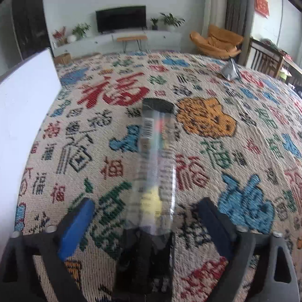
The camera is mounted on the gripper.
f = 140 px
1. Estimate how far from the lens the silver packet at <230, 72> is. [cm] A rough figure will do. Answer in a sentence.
In camera coordinates, the silver packet at <230, 72> has a depth of 26 centimetres.
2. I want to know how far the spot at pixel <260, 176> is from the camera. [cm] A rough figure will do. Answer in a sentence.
The distance between the lens and the spot at pixel <260, 176> is 13 centimetres.
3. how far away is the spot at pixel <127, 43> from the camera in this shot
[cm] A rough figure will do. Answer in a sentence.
From where the picture was taken, the spot at pixel <127, 43> is about 194 centimetres away.
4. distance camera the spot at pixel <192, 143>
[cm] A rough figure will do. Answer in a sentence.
Along the camera's viewing axis, the spot at pixel <192, 143> is 16 centimetres out.
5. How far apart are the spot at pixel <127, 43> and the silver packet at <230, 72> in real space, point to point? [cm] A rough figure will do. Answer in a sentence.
The Euclidean distance from the spot at pixel <127, 43> to the silver packet at <230, 72> measures 244 centimetres.
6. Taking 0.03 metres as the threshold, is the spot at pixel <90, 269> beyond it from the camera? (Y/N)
Y
